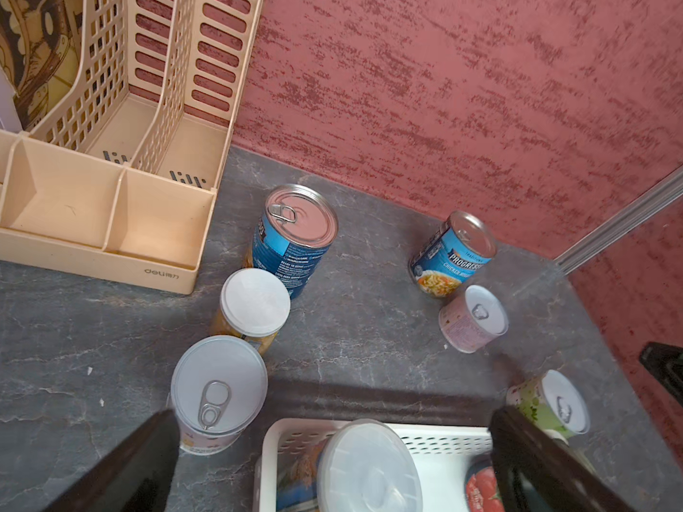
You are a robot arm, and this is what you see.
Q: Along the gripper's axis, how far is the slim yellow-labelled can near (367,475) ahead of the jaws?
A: approx. 1.9in
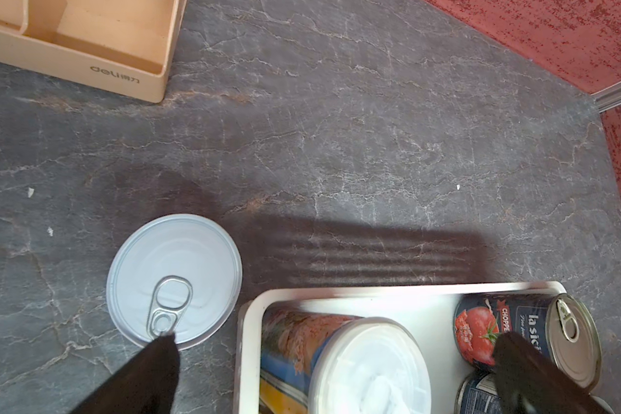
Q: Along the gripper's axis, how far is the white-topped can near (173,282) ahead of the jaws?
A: approx. 3.4in
